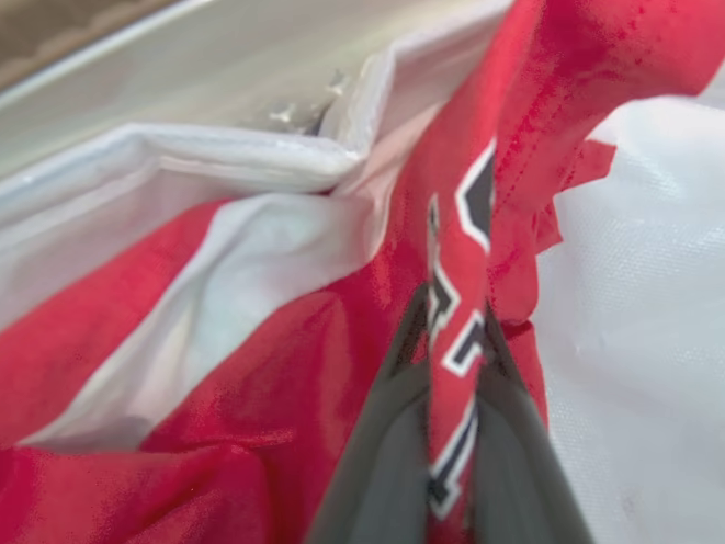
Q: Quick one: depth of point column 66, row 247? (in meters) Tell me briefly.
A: Estimated at 0.097 metres.
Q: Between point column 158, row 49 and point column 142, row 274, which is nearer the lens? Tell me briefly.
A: Point column 158, row 49 is nearer the lens.
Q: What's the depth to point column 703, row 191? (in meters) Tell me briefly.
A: The camera is 0.162 metres from point column 703, row 191.
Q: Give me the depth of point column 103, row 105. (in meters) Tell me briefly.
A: I'd estimate 0.084 metres.
